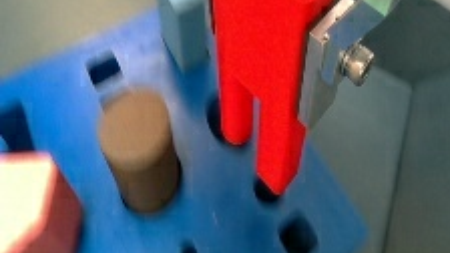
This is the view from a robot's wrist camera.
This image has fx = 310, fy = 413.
Depth reading at the brown cylinder at <135, 127>? In inches, please.
The camera is 7.0 inches from the brown cylinder at <135, 127>.
Does the brown cylinder at <135, 127> measure less than 2 inches from side to side? (yes/no)
Yes.
